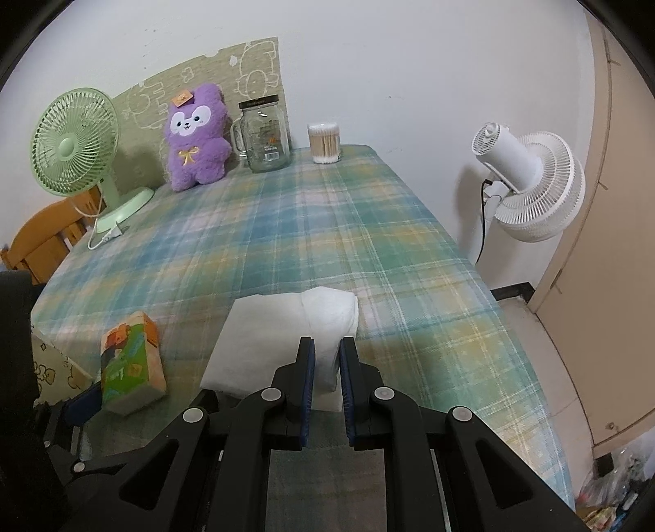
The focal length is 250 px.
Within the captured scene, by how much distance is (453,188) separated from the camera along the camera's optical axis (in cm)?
60.5

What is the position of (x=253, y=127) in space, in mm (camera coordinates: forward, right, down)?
(367, -125, -269)

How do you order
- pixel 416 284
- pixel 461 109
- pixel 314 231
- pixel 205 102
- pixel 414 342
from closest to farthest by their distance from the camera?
pixel 414 342 < pixel 416 284 < pixel 314 231 < pixel 205 102 < pixel 461 109

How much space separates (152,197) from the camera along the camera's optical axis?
0.46 m

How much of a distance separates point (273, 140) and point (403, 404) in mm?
446

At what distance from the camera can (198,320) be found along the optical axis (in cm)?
18.7

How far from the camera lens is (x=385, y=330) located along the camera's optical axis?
166mm

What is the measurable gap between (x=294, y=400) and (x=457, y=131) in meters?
0.68

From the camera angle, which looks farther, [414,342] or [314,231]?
[314,231]

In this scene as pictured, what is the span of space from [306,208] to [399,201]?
116mm

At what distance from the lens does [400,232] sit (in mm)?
245

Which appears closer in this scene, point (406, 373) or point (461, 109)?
point (406, 373)

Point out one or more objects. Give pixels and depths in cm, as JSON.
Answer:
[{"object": "plaid-clothed counter", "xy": [311, 229], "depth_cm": 26.2}]

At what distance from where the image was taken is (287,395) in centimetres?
7.5

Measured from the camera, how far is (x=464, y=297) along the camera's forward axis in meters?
0.18

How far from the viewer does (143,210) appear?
40.0 cm

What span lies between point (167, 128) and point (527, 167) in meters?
0.75

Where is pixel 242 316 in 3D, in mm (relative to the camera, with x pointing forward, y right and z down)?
(154, -53, 22)
